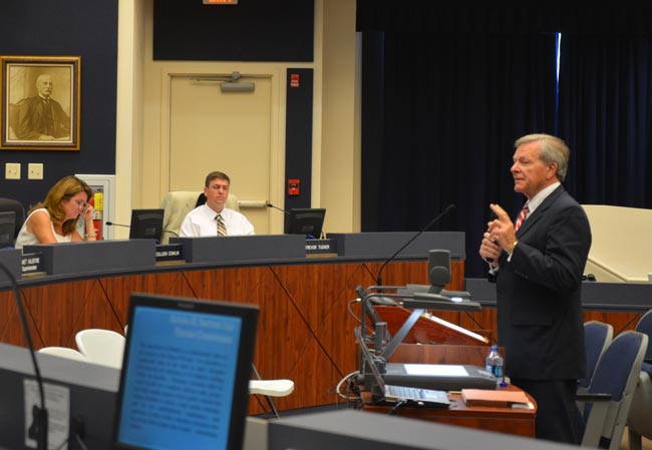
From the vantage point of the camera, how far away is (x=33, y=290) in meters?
4.45

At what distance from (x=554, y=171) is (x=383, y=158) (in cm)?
678

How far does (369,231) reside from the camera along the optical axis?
10.2m

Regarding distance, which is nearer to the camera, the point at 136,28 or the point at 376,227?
the point at 136,28

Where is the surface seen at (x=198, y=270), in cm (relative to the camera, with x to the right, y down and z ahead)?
(-75, 26, 571)

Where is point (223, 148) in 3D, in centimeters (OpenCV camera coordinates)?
(-100, -74, 944)

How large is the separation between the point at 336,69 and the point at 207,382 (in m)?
8.53

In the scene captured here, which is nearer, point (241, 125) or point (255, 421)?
point (255, 421)

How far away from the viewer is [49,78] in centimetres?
847

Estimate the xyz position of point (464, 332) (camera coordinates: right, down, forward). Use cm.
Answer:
(51, 39, 356)

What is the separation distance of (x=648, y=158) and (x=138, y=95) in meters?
5.44

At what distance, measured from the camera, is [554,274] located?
3387 millimetres

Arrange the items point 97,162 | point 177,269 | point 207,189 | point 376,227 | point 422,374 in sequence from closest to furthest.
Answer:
point 422,374 < point 177,269 < point 207,189 < point 97,162 < point 376,227

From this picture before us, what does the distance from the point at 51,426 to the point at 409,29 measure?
8.72 meters

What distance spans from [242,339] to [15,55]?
766cm

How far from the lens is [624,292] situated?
596 cm

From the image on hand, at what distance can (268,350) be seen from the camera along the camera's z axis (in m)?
5.95

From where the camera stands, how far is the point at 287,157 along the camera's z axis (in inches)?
368

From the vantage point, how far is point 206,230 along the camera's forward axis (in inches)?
270

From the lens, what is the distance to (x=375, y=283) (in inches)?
252

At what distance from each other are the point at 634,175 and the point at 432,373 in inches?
312

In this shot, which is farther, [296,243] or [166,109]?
[166,109]

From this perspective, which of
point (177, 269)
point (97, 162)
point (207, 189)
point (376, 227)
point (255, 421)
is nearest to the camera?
point (255, 421)
